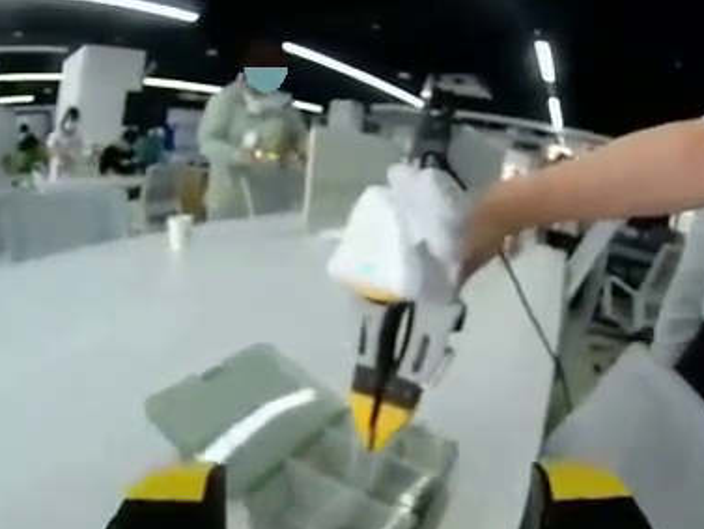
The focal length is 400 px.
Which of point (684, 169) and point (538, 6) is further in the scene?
point (538, 6)

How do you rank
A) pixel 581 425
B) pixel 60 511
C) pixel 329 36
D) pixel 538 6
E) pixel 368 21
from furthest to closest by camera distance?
1. pixel 329 36
2. pixel 368 21
3. pixel 538 6
4. pixel 581 425
5. pixel 60 511

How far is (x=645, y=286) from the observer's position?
177.3 cm

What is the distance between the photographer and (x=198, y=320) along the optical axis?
0.625 metres

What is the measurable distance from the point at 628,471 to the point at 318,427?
285mm

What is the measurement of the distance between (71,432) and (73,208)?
926 millimetres

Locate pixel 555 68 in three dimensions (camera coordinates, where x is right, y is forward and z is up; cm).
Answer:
(252.2, 412.7, 255.3)

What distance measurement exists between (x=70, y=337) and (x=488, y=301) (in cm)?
84.5

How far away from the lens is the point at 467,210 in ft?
0.656

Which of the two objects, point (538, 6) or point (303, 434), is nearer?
point (303, 434)

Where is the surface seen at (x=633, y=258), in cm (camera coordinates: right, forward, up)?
(196.8, 228.2, 8.3)

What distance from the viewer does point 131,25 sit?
157.35 inches

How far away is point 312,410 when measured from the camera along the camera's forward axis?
14.47 inches

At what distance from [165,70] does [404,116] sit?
3.509 meters

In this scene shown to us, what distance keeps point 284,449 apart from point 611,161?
36.2cm

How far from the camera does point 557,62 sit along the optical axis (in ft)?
13.064

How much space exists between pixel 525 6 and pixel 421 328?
4166 millimetres

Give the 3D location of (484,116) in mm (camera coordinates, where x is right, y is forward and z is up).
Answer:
(1902, 5315, 2190)

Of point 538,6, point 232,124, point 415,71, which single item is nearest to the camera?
point 232,124

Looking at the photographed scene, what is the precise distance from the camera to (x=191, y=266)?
906 millimetres

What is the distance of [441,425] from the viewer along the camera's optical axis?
421 millimetres

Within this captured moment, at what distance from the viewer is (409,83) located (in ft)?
16.953

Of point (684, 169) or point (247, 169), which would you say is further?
point (247, 169)
